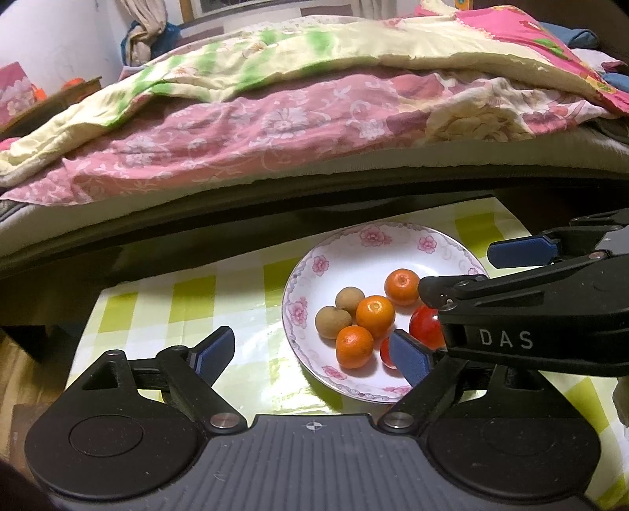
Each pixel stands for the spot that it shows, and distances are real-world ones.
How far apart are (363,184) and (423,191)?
0.07m

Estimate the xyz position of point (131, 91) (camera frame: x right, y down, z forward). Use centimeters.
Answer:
(-21.6, -20.7, 25.5)

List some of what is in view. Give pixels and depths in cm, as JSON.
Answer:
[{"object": "white plate", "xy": [393, 252], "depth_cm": 28.8}]

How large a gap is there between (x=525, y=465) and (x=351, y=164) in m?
0.28

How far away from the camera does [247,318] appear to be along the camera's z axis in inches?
10.91

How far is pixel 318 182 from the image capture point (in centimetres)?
29.6

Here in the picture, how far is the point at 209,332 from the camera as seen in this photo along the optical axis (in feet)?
0.89

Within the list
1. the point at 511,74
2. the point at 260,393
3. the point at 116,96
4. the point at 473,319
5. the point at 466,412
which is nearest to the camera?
the point at 466,412

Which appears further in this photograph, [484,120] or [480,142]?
[480,142]

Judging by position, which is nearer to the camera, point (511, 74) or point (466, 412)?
point (466, 412)

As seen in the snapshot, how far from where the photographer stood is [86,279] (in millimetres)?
339

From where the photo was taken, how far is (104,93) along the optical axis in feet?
0.93

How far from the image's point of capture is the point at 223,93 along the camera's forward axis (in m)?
0.27

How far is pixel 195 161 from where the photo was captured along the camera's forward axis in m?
0.24

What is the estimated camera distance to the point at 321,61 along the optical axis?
0.816ft

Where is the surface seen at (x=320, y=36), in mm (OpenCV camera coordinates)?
(9, -299, 299)

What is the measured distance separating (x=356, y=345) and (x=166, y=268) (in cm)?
25.9

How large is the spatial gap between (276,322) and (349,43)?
0.33 metres
